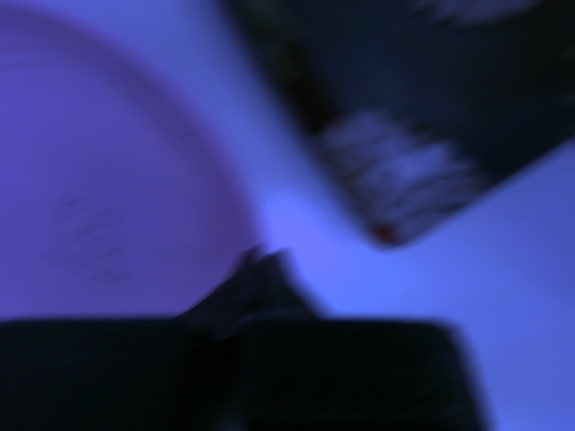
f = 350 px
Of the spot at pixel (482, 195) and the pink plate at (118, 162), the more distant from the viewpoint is the spot at pixel (482, 195).
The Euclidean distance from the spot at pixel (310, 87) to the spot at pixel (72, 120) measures 10.9 cm.
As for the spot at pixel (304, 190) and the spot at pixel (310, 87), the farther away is the spot at pixel (304, 190).
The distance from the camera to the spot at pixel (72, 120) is 15.5 cm.
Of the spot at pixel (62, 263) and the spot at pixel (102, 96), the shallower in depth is the spot at pixel (102, 96).
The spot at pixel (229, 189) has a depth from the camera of 14.9 cm.
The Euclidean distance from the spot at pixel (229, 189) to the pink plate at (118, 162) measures 5.6 cm.
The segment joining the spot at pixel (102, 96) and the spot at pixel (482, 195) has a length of 19.4 cm.
